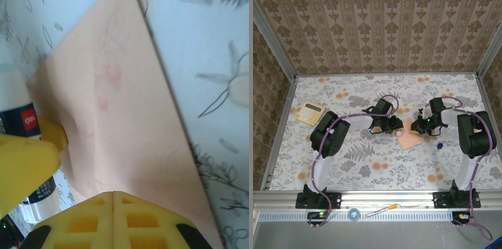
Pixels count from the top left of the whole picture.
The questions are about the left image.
- depth to the glue stick near x=8, y=99 (inches): 3.8
- the envelope near x=124, y=104 camera depth (inches): 3.3
- viewer distance to pixel x=92, y=83 (inches): 3.7
